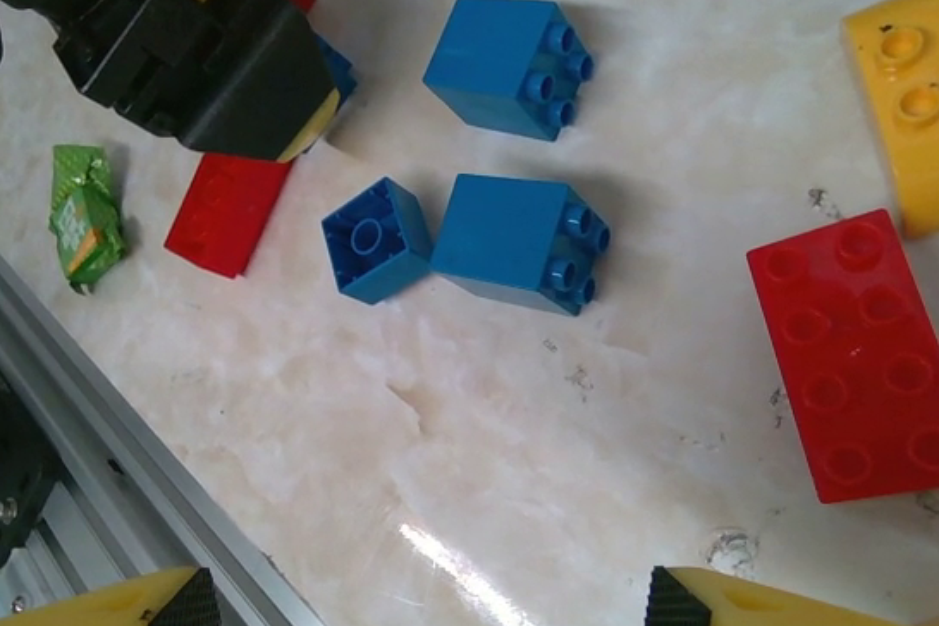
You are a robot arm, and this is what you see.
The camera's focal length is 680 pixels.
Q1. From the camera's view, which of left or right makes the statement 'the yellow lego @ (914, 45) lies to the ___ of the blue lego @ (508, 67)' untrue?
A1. left

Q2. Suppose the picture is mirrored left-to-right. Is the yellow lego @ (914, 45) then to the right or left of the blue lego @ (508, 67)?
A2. left

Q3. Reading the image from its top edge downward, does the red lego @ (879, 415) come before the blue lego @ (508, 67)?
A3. no

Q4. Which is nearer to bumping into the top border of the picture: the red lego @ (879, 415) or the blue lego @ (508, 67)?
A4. the blue lego

